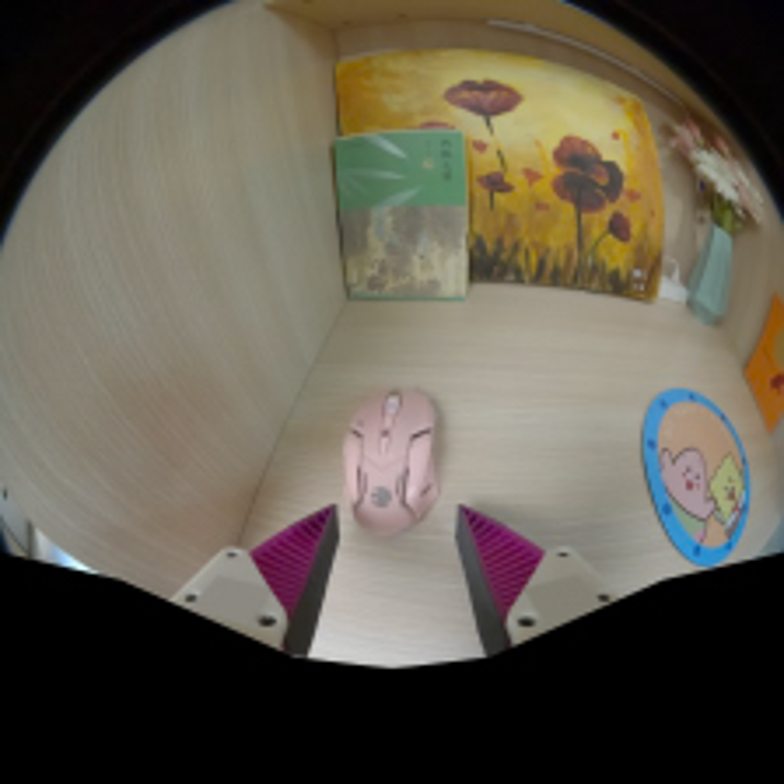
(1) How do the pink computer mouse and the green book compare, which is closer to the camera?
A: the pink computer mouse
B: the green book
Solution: A
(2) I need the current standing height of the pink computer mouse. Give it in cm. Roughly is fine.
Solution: 4 centimetres.
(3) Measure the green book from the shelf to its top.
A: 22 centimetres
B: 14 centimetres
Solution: A
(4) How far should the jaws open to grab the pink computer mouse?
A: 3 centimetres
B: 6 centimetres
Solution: B
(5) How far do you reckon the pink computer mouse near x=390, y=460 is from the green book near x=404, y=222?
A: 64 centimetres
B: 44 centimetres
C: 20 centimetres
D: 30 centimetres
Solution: D
